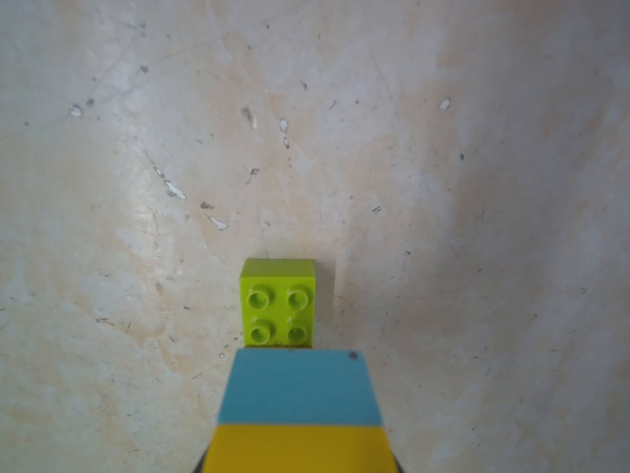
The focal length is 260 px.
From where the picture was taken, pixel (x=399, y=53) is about 12 cm away.
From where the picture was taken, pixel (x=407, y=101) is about 12 cm away.
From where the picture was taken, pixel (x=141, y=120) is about 11 cm away.
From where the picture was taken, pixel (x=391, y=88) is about 12 cm away.
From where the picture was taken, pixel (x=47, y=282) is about 13 cm away.
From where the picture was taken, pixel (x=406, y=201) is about 14 cm away.
